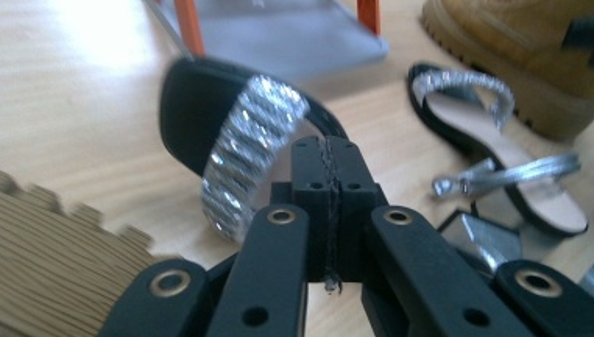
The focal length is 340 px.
[request] how far behind the spot at pixel (x=222, y=122), depth-wise, is the spot at pixel (x=364, y=323)? Give it in cm.
[reply] 3.1 cm
[request] please estimate depth for the spot at pixel (x=311, y=103)
Give it in cm.
[reply] 17.6 cm
[request] Which one is more in the foreground, the spot at pixel (x=476, y=89) or the spot at pixel (x=175, y=197)?
[reply] the spot at pixel (x=175, y=197)
[request] Would you say the spot at pixel (x=583, y=175) sits under 30 cm away from the camera? (Y/N)
[reply] N
[request] quick q: the spot at pixel (x=515, y=28) under 66 cm from the cam? (Y/N)
[reply] Y
[request] How much distance lies between the spot at pixel (x=175, y=197) and the spot at pixel (x=515, y=28), point to point? Give it in cm.
[reply] 41.3 cm
